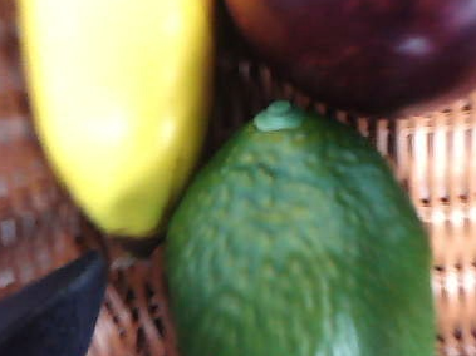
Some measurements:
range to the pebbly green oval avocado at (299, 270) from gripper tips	2.0 centimetres
